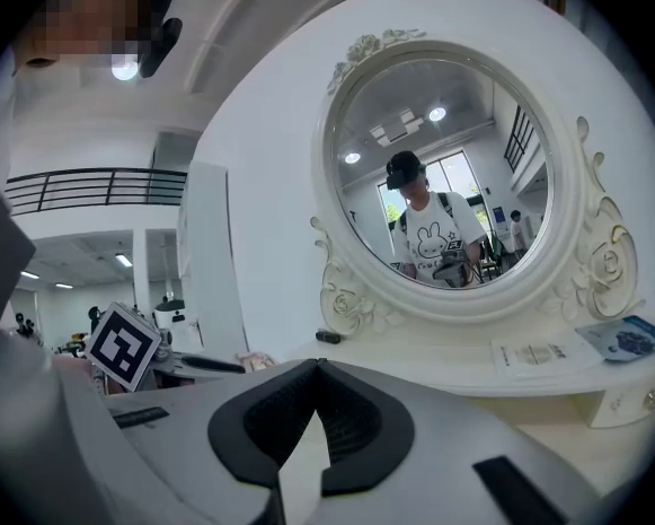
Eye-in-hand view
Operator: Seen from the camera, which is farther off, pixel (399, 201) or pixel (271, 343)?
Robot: pixel (271, 343)
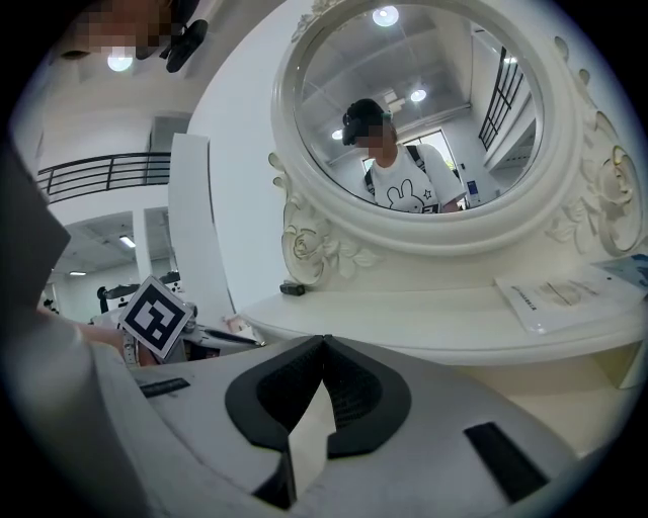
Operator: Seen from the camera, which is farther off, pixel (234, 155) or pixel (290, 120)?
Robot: pixel (234, 155)
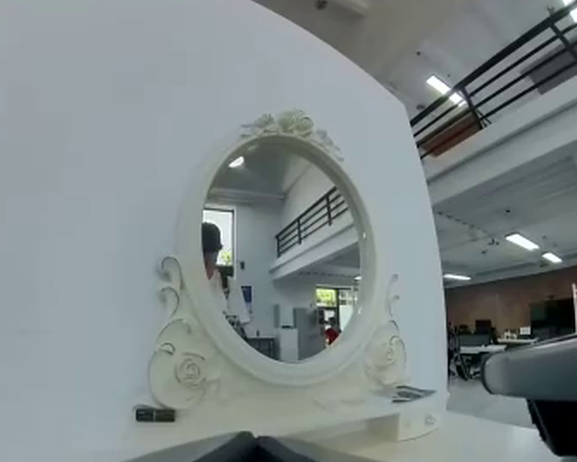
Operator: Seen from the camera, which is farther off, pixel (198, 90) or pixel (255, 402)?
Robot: pixel (198, 90)
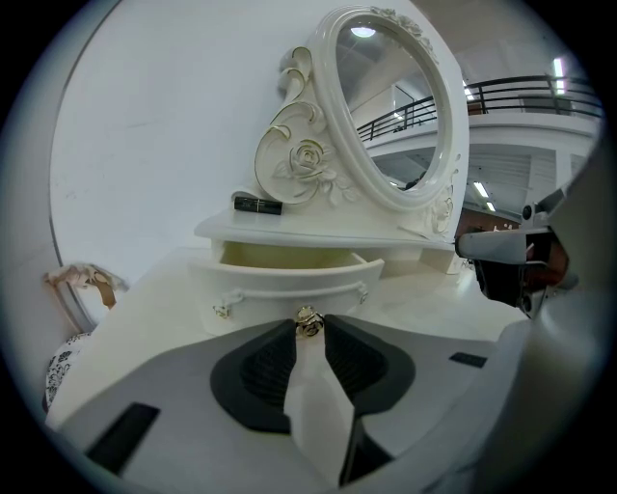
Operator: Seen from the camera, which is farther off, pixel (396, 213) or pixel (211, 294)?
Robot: pixel (396, 213)
